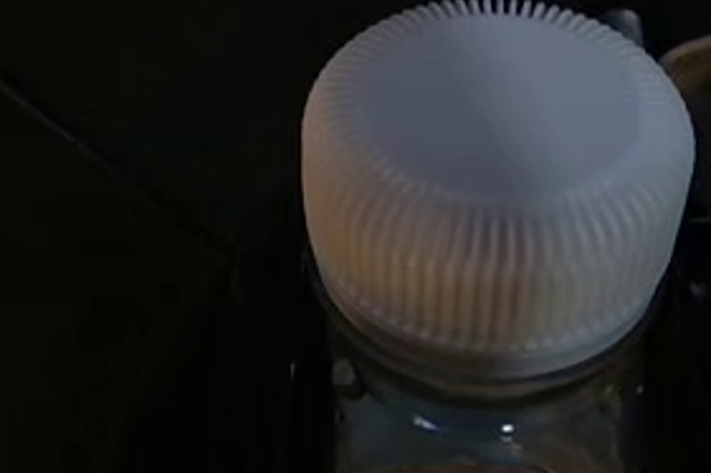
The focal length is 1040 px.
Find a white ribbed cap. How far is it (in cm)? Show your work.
Pixel: (499, 150)
Edges: (304, 192), (686, 192)
Span in the image = 686 - 304 = 382 px
True span ≈ 2.8 cm
Depth = focal length × true span / span in the image = 1040 × 2.8 / 382 = 7.6 cm
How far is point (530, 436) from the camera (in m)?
0.078
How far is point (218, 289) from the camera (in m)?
0.078
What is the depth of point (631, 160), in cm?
7.2
